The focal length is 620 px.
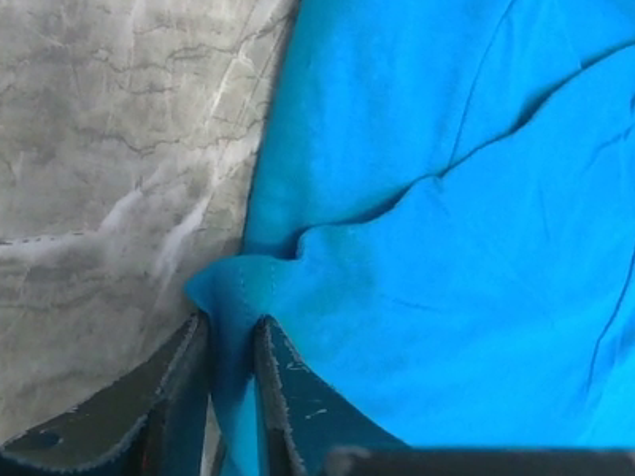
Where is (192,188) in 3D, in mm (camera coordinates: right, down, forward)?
(-28, -11, 139)

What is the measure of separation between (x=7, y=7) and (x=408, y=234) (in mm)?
111

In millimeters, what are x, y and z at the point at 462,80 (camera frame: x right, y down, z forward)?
(38, -41, 169)

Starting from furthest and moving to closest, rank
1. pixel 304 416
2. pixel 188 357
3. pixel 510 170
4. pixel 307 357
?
1. pixel 510 170
2. pixel 307 357
3. pixel 188 357
4. pixel 304 416

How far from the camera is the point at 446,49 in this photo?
163 millimetres

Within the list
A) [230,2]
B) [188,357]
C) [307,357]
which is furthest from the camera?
[307,357]

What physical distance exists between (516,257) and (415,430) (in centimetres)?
6.3

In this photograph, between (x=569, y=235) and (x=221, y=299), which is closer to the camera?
(x=221, y=299)

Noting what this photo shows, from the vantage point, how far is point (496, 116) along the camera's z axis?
181mm

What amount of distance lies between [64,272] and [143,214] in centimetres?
2.1

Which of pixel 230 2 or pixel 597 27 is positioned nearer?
pixel 230 2

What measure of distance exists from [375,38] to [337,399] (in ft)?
0.300

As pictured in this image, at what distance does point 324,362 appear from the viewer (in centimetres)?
17.1

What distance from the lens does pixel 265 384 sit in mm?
101

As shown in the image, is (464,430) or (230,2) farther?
(464,430)

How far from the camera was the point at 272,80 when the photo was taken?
0.471ft

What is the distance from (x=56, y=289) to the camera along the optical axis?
12.8 centimetres

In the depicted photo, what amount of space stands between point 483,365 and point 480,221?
5.0 centimetres

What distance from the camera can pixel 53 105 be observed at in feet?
0.387

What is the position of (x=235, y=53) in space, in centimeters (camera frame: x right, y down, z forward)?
(-1.8, -4.1, 13.7)

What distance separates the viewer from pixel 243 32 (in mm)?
136

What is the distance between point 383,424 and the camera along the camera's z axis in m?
0.189

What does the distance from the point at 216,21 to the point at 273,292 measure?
0.213 feet
